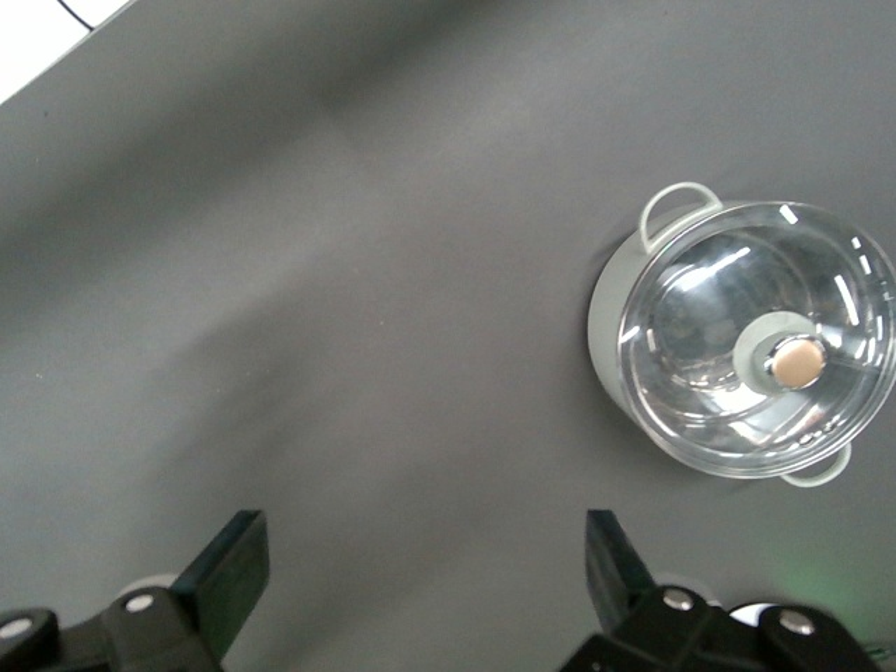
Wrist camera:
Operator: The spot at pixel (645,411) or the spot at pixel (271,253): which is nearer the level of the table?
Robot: the spot at pixel (271,253)
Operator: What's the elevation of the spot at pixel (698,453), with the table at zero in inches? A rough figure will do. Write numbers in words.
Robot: five inches
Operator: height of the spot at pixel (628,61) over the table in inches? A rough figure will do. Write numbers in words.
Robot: zero inches
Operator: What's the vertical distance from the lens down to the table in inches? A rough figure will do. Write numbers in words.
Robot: twenty-three inches
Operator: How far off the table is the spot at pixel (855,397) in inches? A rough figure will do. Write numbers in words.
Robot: five inches
